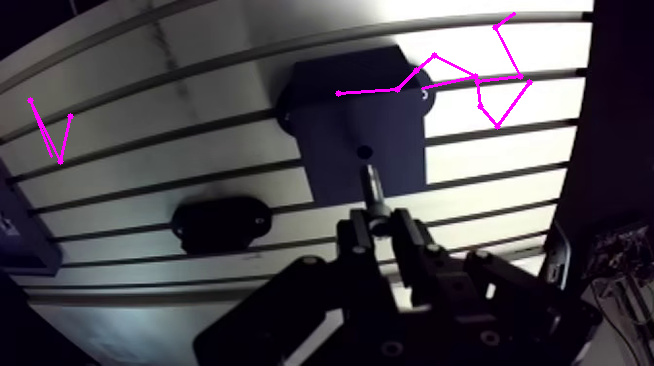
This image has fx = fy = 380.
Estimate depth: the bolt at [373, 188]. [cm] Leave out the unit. 19.1
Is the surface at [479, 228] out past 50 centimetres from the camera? No
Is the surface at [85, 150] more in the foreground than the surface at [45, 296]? Yes
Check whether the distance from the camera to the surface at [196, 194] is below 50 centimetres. Yes
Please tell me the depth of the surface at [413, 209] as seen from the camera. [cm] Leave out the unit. 34.6
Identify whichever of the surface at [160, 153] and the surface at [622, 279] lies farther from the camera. surface at [622, 279]
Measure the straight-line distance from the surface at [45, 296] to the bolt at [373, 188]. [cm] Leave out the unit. 59.4
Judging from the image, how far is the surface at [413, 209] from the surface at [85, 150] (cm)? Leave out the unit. 31.6
